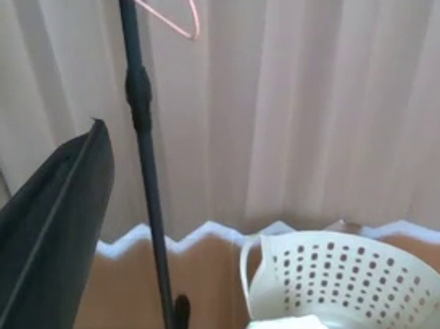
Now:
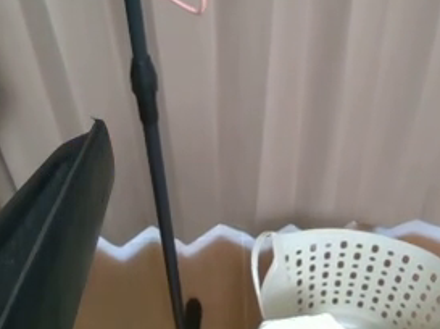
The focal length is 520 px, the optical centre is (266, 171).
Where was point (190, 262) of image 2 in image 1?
[180, 259]
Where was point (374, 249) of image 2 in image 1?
[360, 251]
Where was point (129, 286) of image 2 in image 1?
[120, 282]
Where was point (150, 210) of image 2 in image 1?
[141, 207]
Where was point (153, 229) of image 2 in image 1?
[144, 227]
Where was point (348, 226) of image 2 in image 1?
[336, 226]
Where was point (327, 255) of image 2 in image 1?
[315, 256]
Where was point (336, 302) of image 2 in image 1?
[322, 301]
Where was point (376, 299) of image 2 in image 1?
[361, 299]
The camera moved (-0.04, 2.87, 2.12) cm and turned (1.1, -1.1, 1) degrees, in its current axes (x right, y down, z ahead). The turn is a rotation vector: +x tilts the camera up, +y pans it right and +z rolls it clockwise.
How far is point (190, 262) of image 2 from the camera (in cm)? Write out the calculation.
Same point in image 1: (180, 259)
Lens distortion: small
Corrected for the turn = (180, 259) rotated by (-1.1, 1.1, -1) degrees = (192, 270)
Shift in y = 270 - 262 = 8 px, too small to triangulate
Depth by eye: about 150.3 cm
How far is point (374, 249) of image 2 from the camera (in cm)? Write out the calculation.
Same point in image 1: (360, 251)
Lens distortion: small
Corrected for the turn = (360, 251) rotated by (-1.1, 1.1, -1) degrees = (372, 260)
Shift in y = 260 - 249 = 11 px
Pixels from centre = 260 - 171 = 89 px
Depth = (focal length * move down - pixels from centre * move ahead) / shift = (520 * 2.87 - 89 * 2.12) / 11 = (1492.4 - 188.68) / 11 = 1303.72 / 11 = 118.5 cm
